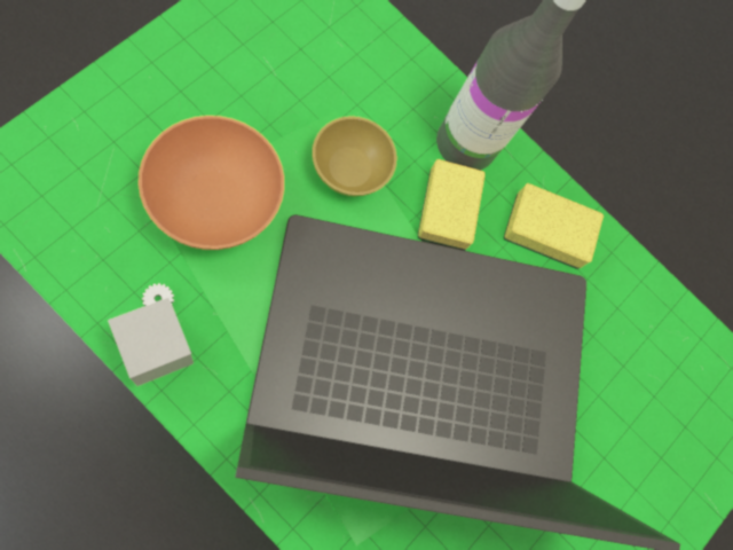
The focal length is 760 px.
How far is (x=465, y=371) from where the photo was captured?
81.4 centimetres

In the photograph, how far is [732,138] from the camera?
2047 mm

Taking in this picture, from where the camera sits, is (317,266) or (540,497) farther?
(317,266)

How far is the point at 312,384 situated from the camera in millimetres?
782

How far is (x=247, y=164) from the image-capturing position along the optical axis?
837 millimetres

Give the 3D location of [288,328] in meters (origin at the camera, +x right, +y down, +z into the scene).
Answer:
(-0.082, 0.056, 0.795)

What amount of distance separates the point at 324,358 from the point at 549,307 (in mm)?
260

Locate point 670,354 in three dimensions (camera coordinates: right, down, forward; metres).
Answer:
(0.351, 0.092, 0.878)

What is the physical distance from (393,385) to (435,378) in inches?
1.84

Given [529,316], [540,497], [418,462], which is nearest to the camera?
[540,497]

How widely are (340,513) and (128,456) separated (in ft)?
3.07

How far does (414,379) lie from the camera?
802mm

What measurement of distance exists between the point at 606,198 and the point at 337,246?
4.209ft

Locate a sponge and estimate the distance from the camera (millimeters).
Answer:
(451, 205), 846 millimeters

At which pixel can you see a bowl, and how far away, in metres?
(211,182), 0.832 metres

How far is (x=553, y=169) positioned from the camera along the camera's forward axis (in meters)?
0.92

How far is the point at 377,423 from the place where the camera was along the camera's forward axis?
78.3cm

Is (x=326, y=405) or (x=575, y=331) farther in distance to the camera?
(x=575, y=331)

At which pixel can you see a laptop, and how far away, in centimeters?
(425, 383), 80.3 centimeters

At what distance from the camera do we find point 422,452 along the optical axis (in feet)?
2.57
